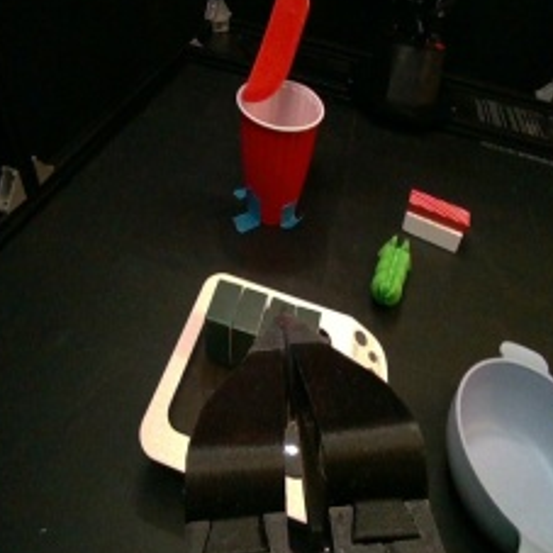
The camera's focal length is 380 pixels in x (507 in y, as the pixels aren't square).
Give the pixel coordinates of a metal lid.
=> The camera can't see the metal lid from here.
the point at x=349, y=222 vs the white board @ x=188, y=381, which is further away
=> The point at x=349, y=222
